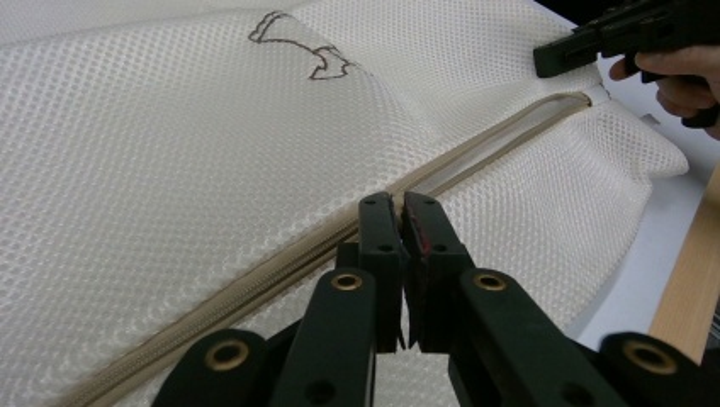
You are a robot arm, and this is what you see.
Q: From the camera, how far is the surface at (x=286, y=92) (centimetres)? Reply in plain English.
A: Seen from the camera, the surface at (x=286, y=92) lies at a depth of 21 centimetres.
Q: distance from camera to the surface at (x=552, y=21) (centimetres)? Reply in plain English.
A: The camera is separated from the surface at (x=552, y=21) by 27 centimetres.
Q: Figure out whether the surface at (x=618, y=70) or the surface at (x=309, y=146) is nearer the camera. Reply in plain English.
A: Of the surface at (x=309, y=146) and the surface at (x=618, y=70), the one in front from the camera's view is the surface at (x=309, y=146).
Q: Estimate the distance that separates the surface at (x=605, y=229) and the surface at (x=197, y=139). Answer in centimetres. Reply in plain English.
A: The vector from the surface at (x=605, y=229) to the surface at (x=197, y=139) has a length of 23 centimetres.
